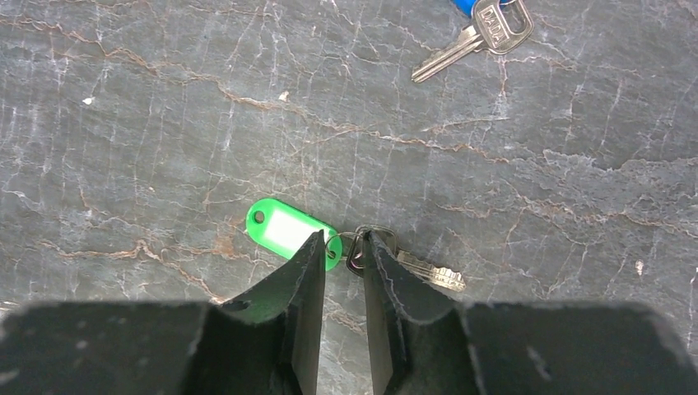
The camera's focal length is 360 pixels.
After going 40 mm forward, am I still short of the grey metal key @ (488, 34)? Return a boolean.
true

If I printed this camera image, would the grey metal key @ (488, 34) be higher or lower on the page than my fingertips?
higher

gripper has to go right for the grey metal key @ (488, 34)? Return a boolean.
true

